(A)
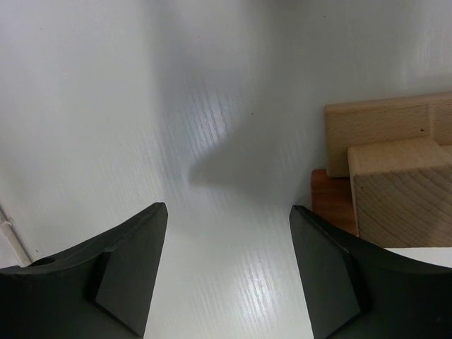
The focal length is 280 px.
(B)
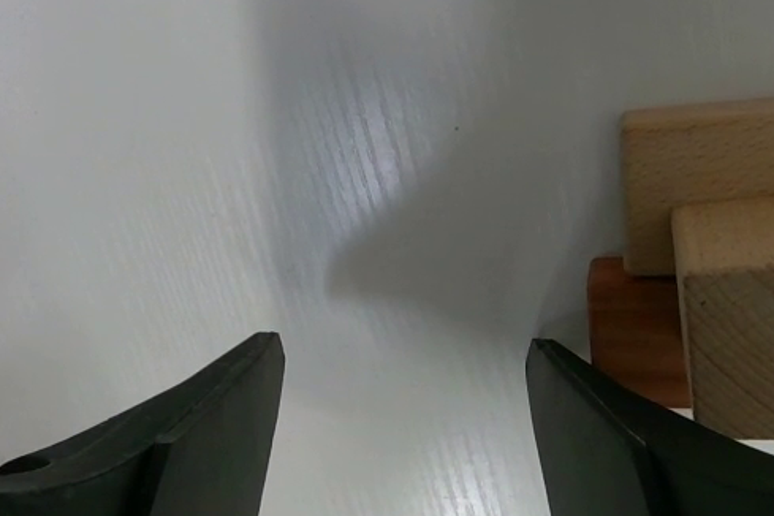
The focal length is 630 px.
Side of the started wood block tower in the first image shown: right.
